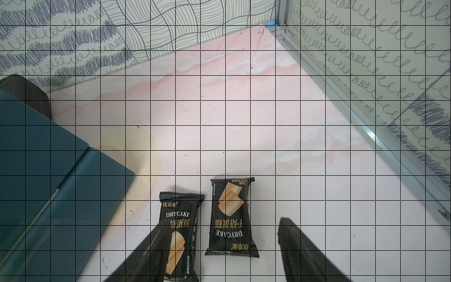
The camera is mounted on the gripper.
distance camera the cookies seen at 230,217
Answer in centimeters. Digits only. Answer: 16.7
